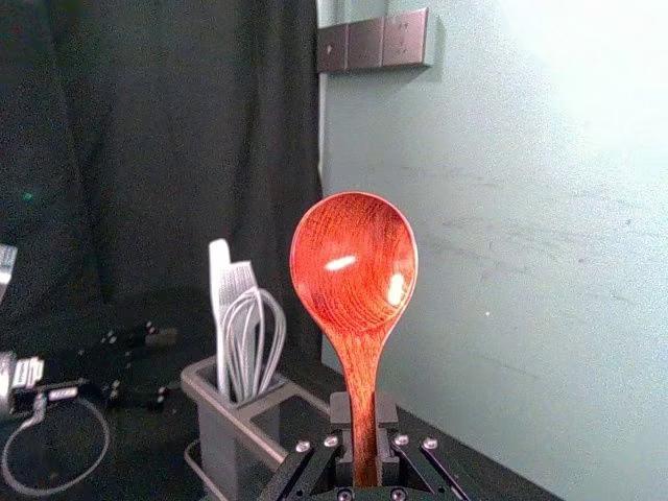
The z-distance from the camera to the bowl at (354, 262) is 6.6in.
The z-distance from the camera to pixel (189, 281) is 35.8in.
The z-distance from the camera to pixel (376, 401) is 5.7in.
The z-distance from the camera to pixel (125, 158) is 30.1in.
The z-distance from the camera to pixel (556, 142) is 24.8in.
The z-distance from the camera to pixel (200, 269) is 36.1in.
